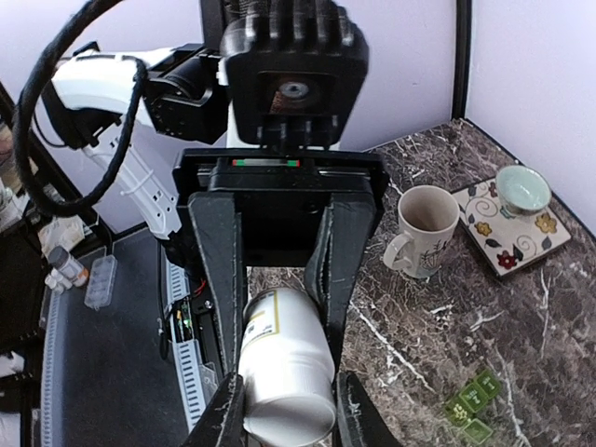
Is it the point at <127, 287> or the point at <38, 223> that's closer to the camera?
The point at <127, 287>
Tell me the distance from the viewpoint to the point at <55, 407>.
About 45.8 centimetres
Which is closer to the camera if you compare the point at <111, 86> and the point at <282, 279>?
The point at <111, 86>
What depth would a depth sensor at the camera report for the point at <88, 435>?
About 41.7 centimetres
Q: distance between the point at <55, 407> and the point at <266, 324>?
About 68.1 centimetres
